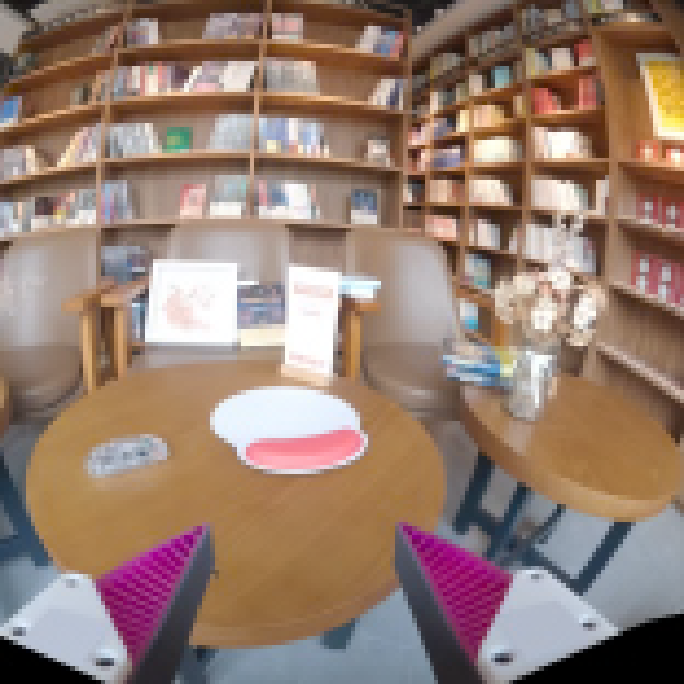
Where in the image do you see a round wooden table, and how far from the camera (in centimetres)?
<256, 545>, 34 cm
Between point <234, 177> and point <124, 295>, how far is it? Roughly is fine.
around 131 cm
